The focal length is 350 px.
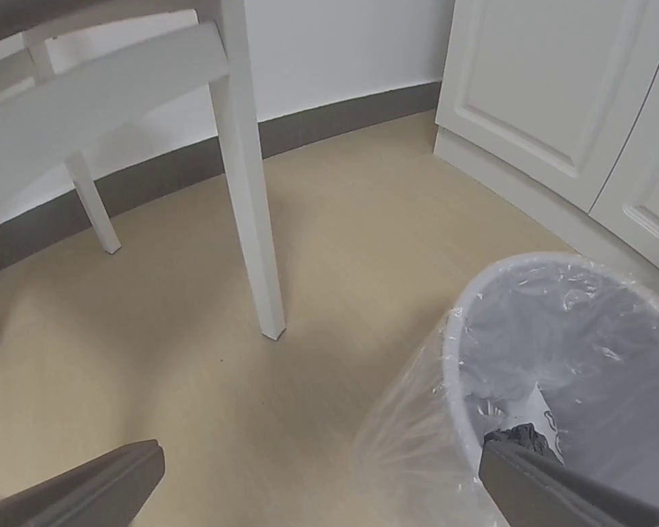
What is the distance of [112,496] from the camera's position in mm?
64

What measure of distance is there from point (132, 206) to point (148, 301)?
273mm

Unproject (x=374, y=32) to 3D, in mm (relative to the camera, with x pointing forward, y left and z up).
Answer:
(763, -111, 560)

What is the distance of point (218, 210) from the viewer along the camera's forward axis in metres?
0.68

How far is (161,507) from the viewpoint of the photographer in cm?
31.6

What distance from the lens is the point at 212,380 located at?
433 mm

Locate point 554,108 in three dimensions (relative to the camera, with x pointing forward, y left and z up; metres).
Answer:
(0.532, -0.399, 0.276)

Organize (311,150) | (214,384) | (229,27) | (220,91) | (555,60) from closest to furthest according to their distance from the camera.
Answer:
1. (229,27)
2. (220,91)
3. (214,384)
4. (555,60)
5. (311,150)

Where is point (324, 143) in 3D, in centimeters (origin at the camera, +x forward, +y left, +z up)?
(87.3, 1.3, 30.7)

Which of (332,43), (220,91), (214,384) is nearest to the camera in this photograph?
(220,91)

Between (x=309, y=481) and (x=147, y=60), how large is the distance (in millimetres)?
409

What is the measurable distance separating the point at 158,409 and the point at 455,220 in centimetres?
60.8

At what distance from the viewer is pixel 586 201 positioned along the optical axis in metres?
0.55

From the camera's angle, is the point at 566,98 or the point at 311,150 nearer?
the point at 566,98

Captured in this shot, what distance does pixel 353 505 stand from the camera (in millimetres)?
334

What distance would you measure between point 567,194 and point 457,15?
16.25 inches

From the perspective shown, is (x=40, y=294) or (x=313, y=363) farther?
(x=40, y=294)

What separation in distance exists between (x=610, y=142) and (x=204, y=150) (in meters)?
0.77

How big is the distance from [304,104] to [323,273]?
45.1 centimetres

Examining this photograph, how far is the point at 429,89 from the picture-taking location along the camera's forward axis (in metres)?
0.99

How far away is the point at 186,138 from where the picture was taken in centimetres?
67.2

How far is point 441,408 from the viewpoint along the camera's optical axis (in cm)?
18.3

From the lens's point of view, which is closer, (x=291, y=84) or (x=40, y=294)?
(x=40, y=294)
